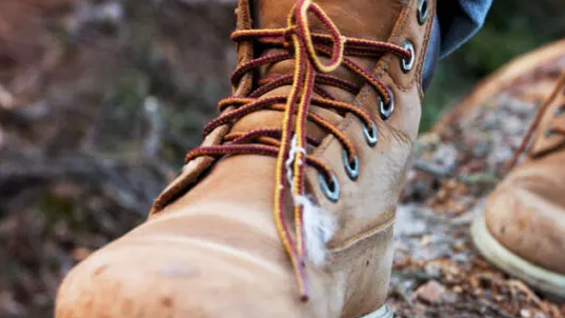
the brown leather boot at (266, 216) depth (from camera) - 16.7 inches
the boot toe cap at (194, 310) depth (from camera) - 14.7 inches
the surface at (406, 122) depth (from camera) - 19.8 inches
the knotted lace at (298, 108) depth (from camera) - 17.6 inches
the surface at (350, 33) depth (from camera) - 18.5 inches
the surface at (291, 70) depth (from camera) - 18.3 inches
